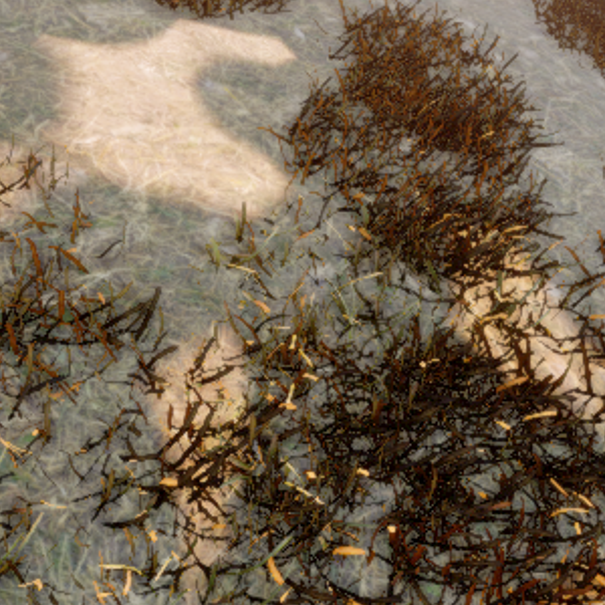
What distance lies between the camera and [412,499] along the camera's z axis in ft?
12.4

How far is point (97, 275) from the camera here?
4.16 metres

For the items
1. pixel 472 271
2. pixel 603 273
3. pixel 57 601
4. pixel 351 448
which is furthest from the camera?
pixel 603 273

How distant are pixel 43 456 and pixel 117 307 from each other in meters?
1.01

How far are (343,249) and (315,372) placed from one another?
4.24 ft

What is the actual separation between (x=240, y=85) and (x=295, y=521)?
401 centimetres

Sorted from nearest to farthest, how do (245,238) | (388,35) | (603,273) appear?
1. (245,238)
2. (603,273)
3. (388,35)

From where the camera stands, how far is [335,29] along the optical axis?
7.34 metres

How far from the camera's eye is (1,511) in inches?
127

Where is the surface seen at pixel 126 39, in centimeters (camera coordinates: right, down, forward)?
(-169, -252, 581)

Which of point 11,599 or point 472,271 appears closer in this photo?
point 11,599

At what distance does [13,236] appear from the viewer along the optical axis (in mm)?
4117

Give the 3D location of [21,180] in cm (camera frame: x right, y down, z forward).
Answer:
(-191, -84, 425)

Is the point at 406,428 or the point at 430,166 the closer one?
the point at 406,428

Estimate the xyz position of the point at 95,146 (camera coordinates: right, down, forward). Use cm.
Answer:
(-161, -123, 483)

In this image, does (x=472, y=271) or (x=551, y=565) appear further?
(x=472, y=271)

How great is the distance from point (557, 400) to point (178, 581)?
2.76 m

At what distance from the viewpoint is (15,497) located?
3.27 m

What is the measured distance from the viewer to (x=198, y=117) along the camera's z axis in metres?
5.46

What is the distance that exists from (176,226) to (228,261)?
0.46 meters

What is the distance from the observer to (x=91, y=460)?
3.49 metres

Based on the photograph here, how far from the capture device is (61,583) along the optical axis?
3.14 metres

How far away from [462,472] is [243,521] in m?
1.27
